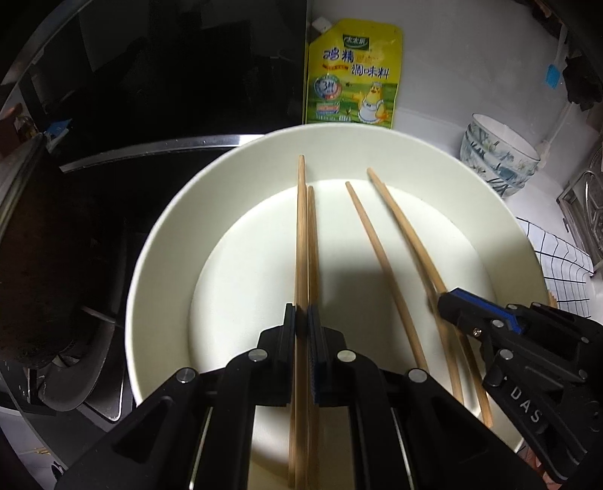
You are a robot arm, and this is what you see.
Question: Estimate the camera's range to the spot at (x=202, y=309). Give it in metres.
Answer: Depth: 0.150 m.

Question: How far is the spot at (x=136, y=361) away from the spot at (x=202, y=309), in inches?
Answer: Around 2.8 in.

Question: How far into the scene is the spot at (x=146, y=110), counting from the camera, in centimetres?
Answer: Estimated at 22.2 cm.

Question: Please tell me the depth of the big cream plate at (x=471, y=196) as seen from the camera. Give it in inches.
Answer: Somewhere near 6.5 in.

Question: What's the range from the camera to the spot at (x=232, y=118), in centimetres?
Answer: I'd say 24.7 cm.

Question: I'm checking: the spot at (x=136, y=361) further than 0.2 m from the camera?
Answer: No

